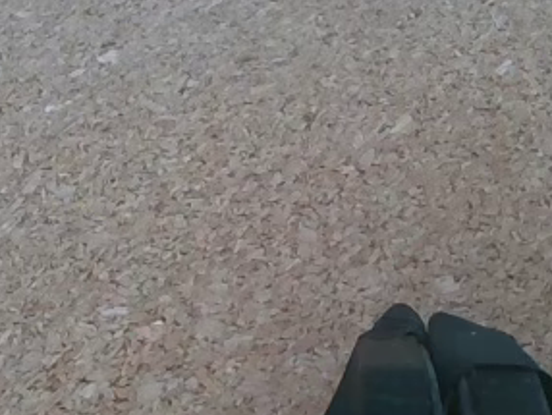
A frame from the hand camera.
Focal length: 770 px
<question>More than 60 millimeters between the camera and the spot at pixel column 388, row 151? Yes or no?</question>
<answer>yes</answer>
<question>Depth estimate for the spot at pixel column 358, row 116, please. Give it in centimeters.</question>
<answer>13.8 centimeters</answer>
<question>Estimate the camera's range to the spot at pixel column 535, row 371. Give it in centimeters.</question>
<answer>7.8 centimeters</answer>
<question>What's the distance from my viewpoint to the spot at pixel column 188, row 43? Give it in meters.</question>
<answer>0.158 meters</answer>
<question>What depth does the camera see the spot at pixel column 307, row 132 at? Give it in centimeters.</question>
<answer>13.6 centimeters</answer>
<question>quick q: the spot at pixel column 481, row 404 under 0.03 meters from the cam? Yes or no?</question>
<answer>no</answer>
